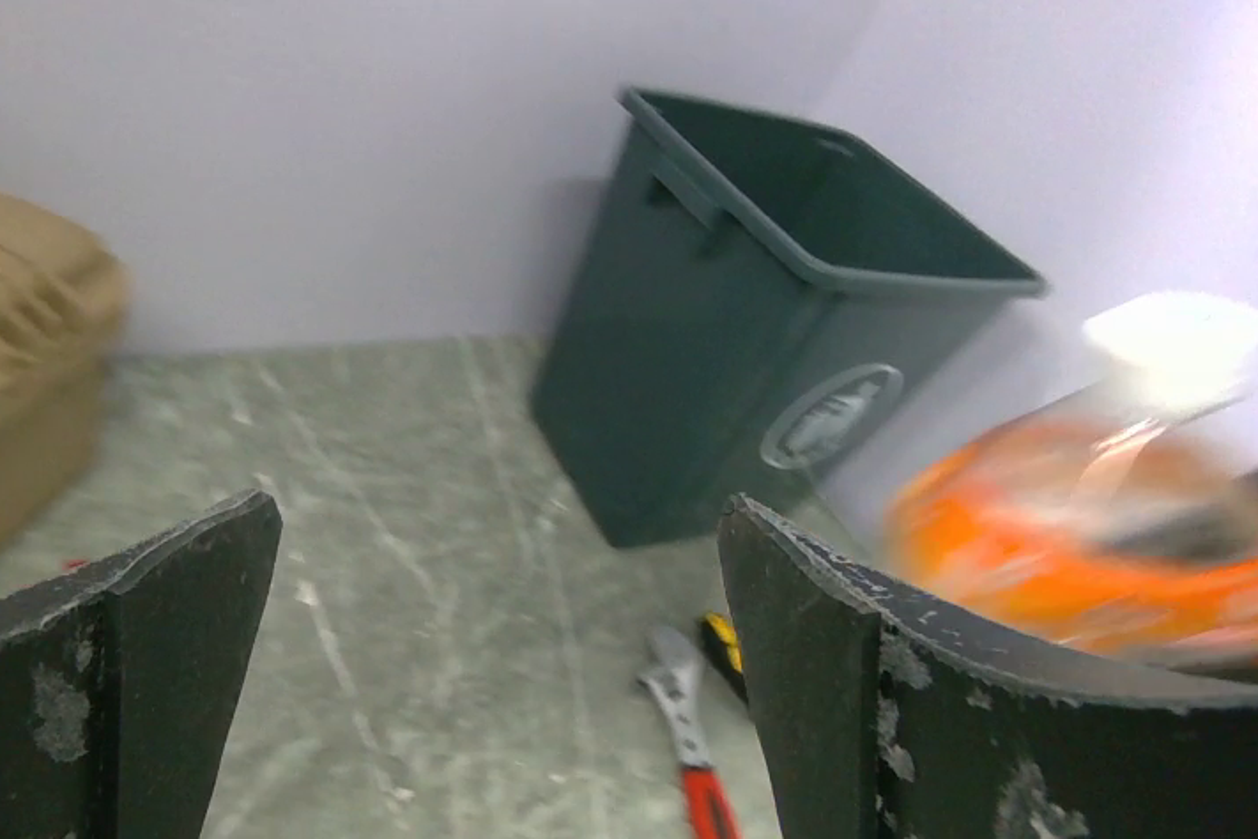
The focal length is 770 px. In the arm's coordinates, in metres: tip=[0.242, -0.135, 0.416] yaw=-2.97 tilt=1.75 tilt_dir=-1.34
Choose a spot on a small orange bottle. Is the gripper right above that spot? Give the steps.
Small orange bottle: pixel (1083, 528)
Where the gripper would land: below the image
Offset right in the image ≈ 0.173 m
Offset up in the image ≈ 0.043 m
Image right, in the arm's axes = (cos(yaw), sin(yaw)) = (cos(-2.97), sin(-2.97)) = (-0.985, -0.171)
Image up, in the arm's axes = (-sin(yaw), cos(yaw)) = (0.171, -0.985)
Move = offset right × image right + offset up × image up = 0.173 × (-0.985, -0.171) + 0.043 × (0.171, -0.985) = (-0.163, -0.072) m
New position = tip + move = (0.242, -0.135) + (-0.163, -0.072) = (0.079, -0.207) m
Length of the move = √((-0.163)² + (-0.072)²) = 0.178 m
Lined up (within 0.02 m)? 0.178 ≥ 0.02, so no
